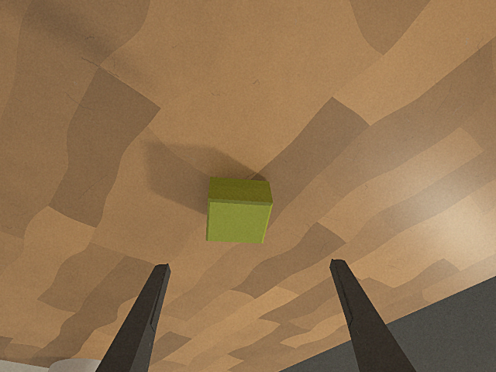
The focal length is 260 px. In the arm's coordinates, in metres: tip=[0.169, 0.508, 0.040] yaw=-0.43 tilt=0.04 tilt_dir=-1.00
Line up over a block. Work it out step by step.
Block: pixel (238, 210)
Going straight down, the gripper lands at: (246, 215)
Error right in the picture ≈ -0.004 m
Error up in the picture ≈ 0.005 m
Picture right, in the arm's axes = (cos(yaw), sin(yaw)) = (cos(-0.43), sin(-0.43)) = (0.909, -0.417)
Picture up, in the arm's axes = (-sin(yaw), cos(yaw)) = (0.417, 0.909)
Move = error right * picture right + error up * picture up = -0.004 * (0.909, -0.417) + 0.005 * (0.417, 0.909) = (-0.002, 0.006) m
Goal = tip + move = (0.169, 0.508) + (-0.002, 0.006) = (0.167, 0.514) m
Length of the move = sqrt((-0.002)^2 + 0.006^2) = 0.006 m
Lined up to begin with (within 0.02 m)? 0.006 < 0.02, so yes
